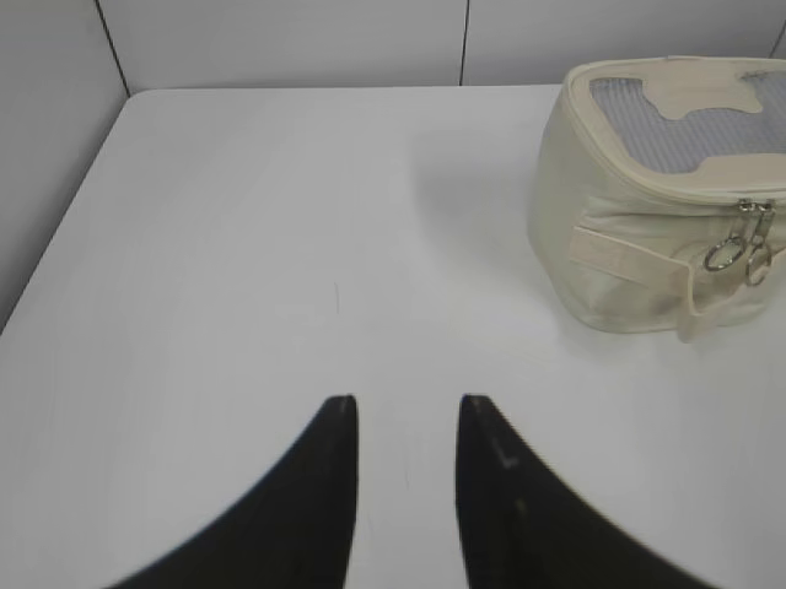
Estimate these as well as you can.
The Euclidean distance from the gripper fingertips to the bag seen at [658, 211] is 30.3 centimeters.
